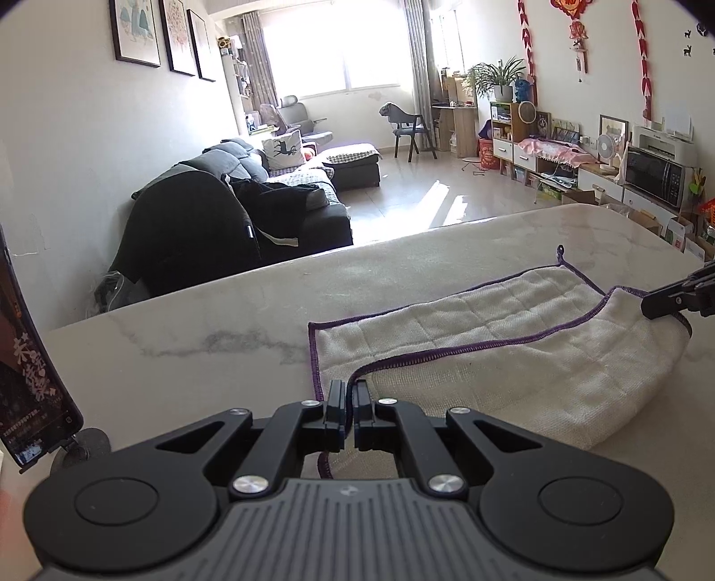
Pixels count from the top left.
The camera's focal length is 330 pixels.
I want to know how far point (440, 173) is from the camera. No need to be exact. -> 337 cm
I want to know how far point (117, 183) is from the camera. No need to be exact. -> 98 cm
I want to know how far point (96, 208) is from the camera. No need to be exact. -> 85 cm
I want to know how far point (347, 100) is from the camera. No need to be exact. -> 414 cm
